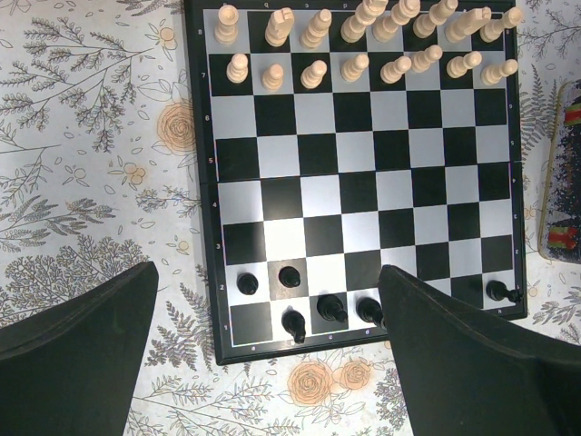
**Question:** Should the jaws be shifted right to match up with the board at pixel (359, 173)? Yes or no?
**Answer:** Yes.

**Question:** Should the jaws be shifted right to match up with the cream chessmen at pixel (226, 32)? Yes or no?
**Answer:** No.

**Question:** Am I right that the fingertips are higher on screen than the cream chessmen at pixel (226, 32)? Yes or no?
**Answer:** No.

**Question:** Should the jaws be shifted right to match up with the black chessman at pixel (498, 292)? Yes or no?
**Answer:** Yes.

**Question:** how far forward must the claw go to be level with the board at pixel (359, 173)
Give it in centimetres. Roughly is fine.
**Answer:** 15 centimetres.

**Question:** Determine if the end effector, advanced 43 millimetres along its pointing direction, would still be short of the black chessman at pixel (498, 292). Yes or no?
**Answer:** Yes.

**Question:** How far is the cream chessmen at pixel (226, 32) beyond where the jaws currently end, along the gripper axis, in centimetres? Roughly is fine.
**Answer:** 20 centimetres.

